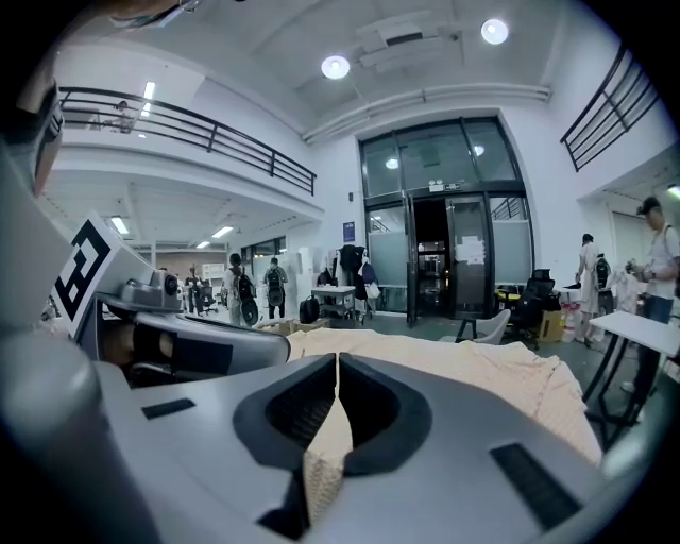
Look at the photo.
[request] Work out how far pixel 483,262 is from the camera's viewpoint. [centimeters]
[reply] 236.9 cm
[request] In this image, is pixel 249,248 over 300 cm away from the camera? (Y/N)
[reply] Y
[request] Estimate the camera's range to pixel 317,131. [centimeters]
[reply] 317.4 cm
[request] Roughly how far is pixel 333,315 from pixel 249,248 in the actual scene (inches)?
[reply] 167.2 in
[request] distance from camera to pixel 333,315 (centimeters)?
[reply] 311.6 cm
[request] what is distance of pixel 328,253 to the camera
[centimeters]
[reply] 344.1 cm
